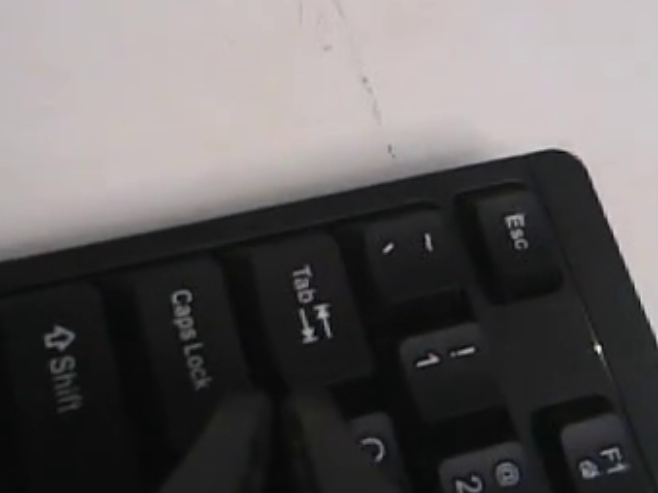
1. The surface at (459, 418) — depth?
Roughly 14.7 centimeters.
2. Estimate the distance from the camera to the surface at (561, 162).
Looks like 17.1 centimeters.
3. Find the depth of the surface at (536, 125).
It's about 19.8 centimeters away.
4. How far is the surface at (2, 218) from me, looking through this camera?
Roughly 16.1 centimeters from the viewpoint.
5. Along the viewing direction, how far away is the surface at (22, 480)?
Somewhere near 12.9 centimeters.
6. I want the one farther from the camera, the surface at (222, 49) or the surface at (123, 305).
The surface at (222, 49), I'd say.
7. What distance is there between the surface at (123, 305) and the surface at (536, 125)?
About 9.8 centimeters, straight-line.
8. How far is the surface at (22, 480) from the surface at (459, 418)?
About 6.5 centimeters.
